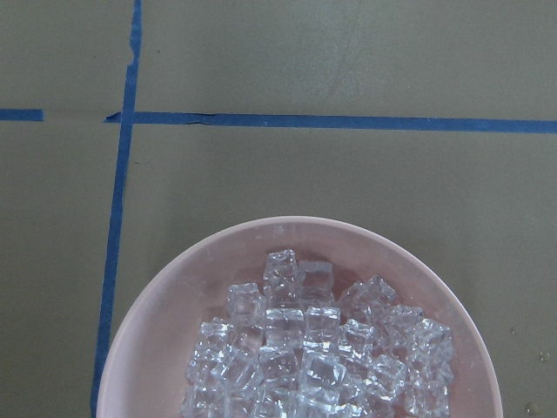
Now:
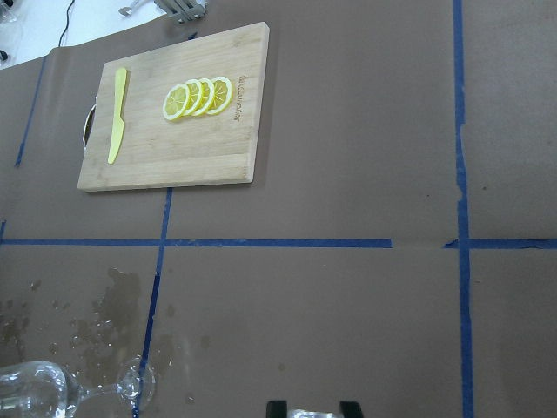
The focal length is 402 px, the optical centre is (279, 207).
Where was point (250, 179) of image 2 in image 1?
out of view
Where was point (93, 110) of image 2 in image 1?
out of view
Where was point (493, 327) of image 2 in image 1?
[146, 215]
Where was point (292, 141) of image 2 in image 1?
out of view
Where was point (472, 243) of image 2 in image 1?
[136, 117]
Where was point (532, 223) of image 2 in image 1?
[202, 95]
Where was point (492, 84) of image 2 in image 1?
out of view
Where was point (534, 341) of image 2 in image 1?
[186, 229]
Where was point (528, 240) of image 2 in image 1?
[196, 115]
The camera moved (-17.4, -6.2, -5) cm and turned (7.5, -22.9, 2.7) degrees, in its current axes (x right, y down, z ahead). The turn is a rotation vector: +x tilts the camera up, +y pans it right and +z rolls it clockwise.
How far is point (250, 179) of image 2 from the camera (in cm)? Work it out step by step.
Match in image 1: out of view, so can't triangulate
Estimated depth: about 53.2 cm
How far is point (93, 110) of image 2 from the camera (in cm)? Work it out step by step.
Match in image 1: out of view, so can't triangulate
Estimated depth: about 72.8 cm
